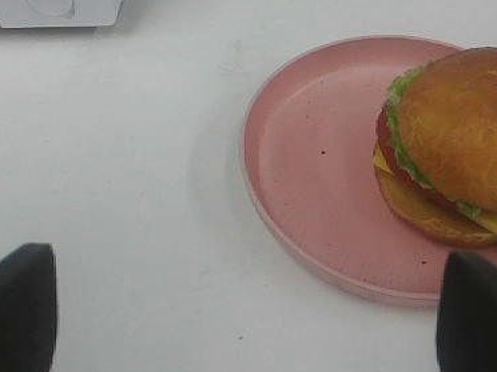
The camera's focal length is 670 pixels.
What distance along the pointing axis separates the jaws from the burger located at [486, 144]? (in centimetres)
19.9 centimetres.
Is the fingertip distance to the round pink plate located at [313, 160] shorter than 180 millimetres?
no
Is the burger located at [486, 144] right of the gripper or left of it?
Confirmed: right.
